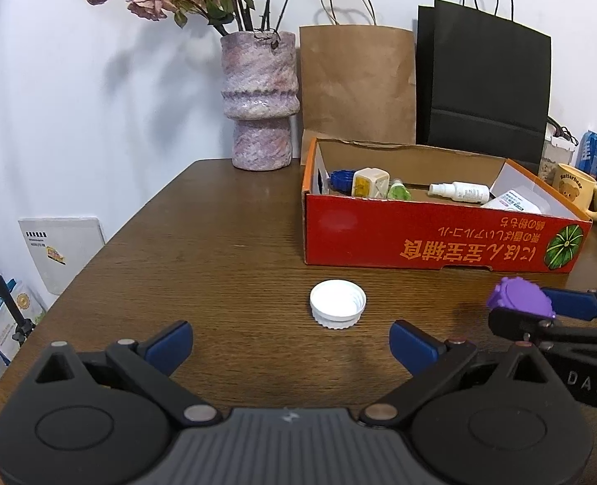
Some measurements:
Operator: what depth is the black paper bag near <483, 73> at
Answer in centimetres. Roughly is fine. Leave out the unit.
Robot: 40
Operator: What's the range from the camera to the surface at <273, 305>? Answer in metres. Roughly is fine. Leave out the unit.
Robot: 0.24
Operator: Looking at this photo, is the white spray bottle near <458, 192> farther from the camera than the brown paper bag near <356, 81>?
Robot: No
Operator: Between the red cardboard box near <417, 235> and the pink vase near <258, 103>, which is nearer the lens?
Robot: red cardboard box
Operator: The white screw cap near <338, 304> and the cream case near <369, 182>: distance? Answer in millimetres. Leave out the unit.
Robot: 207
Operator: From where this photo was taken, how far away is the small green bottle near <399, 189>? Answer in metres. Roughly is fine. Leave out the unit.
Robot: 0.37
